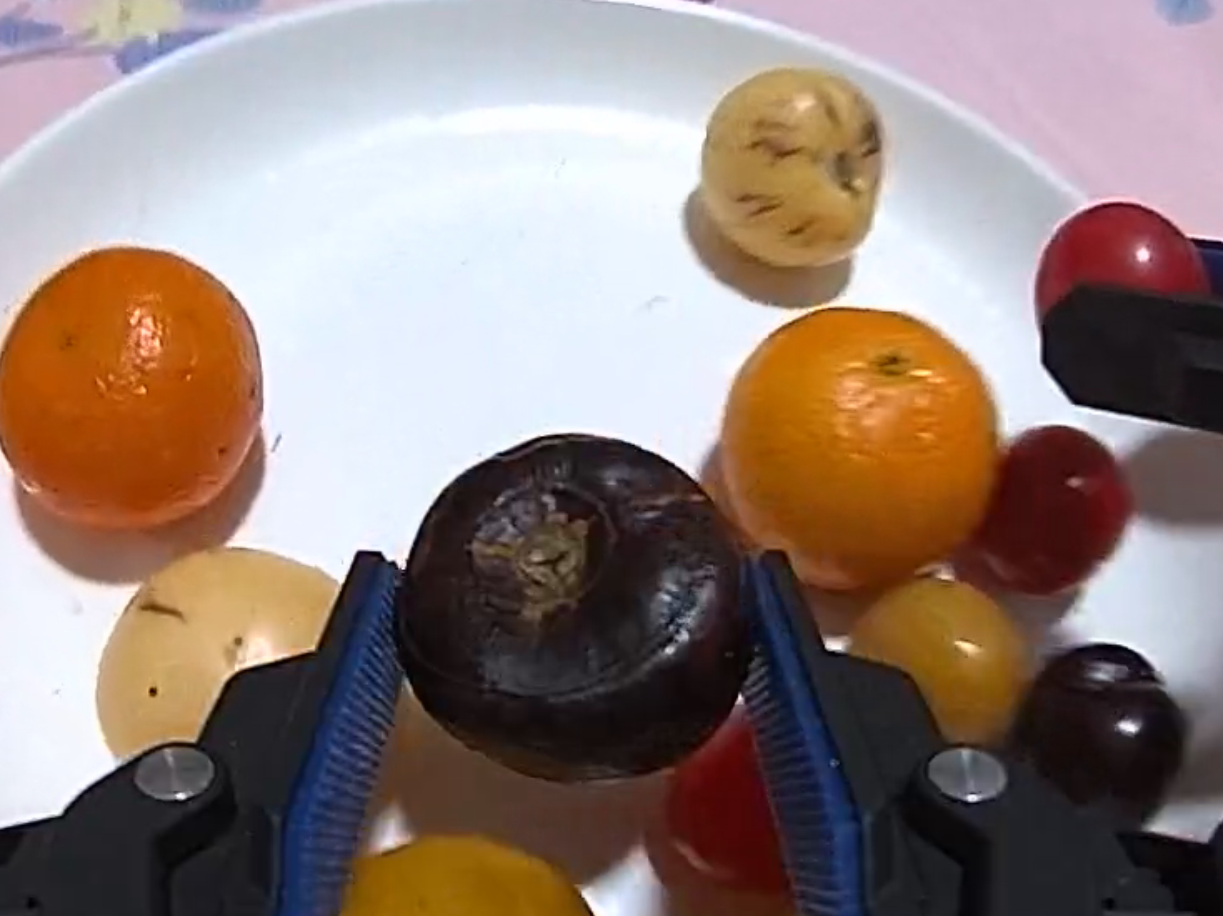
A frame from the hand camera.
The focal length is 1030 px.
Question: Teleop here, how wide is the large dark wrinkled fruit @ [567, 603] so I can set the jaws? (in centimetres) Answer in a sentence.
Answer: The large dark wrinkled fruit @ [567, 603] measures 3.7 cm across.

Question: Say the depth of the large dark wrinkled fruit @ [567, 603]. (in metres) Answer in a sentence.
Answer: The camera sees the large dark wrinkled fruit @ [567, 603] at a depth of 0.104 m.

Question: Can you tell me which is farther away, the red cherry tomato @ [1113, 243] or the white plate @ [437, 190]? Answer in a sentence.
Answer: Ranking the red cherry tomato @ [1113, 243] and the white plate @ [437, 190] by depth, the farther comes out as the white plate.

